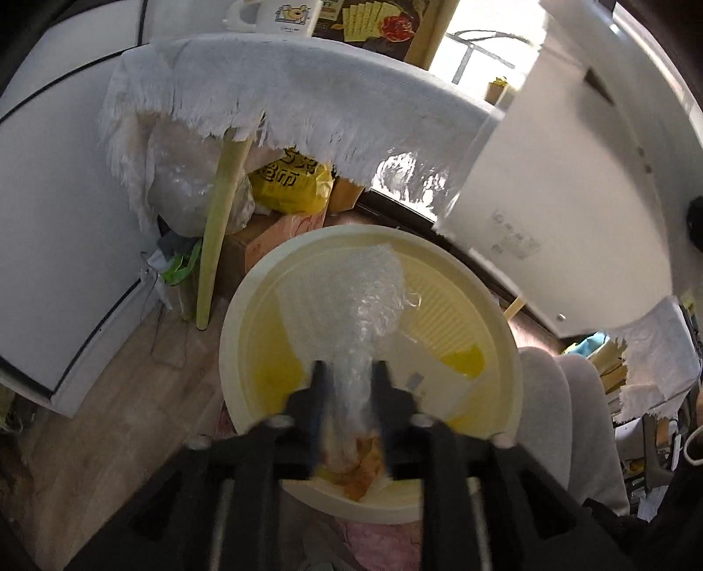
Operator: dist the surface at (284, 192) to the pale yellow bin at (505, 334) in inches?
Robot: 22.0
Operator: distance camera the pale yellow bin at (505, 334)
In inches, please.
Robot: 8.3
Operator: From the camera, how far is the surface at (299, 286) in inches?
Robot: 8.0
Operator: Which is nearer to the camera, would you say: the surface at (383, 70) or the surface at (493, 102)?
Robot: surface at (383, 70)
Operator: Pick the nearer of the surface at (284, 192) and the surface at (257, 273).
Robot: surface at (257, 273)
